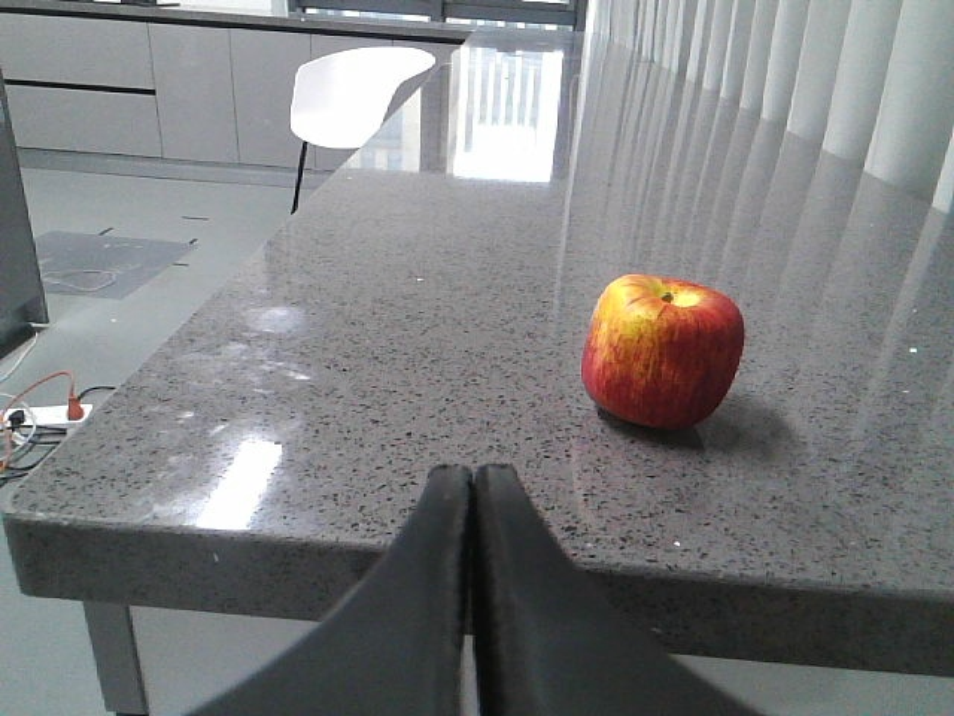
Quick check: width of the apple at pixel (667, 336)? 6.7 cm
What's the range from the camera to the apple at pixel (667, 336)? 31.8 cm
